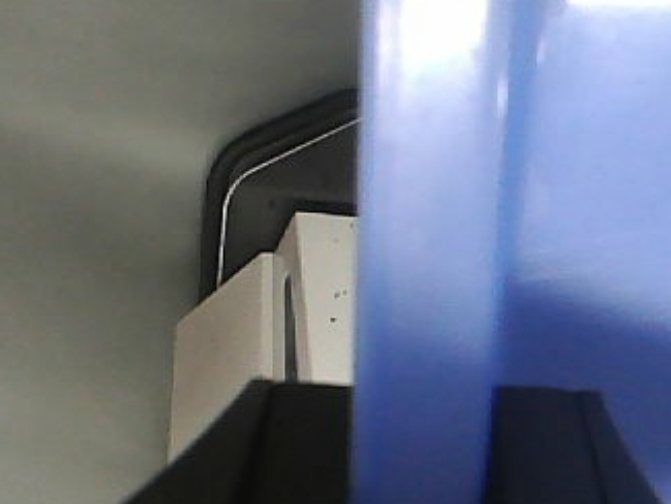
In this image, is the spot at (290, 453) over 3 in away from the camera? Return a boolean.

True

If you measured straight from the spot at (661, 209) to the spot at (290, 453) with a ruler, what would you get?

About 2.6 in.

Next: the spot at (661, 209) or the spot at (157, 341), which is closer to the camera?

The spot at (661, 209).

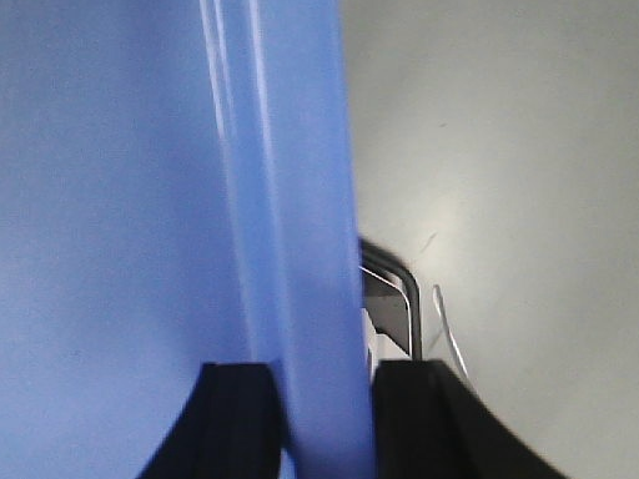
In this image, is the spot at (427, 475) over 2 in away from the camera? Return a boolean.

True

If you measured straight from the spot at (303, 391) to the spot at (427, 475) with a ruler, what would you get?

About 1.1 in.

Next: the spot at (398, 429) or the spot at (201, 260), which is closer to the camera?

The spot at (398, 429).

